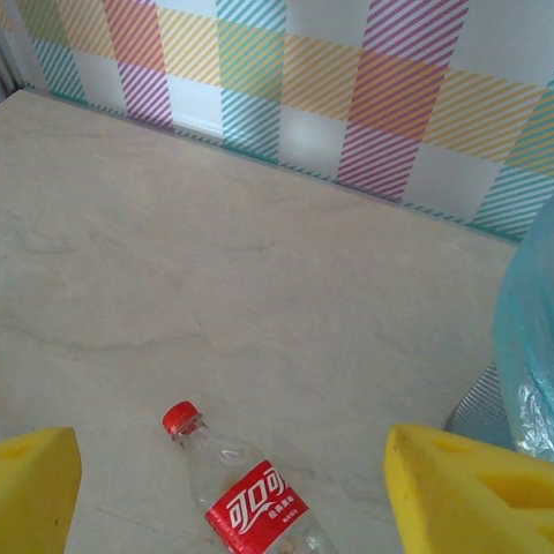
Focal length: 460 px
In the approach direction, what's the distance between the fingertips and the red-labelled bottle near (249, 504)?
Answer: Around 14.8 cm.
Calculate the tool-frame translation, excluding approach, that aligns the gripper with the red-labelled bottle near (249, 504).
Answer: Right by 1.7 cm, down by 21.2 cm.
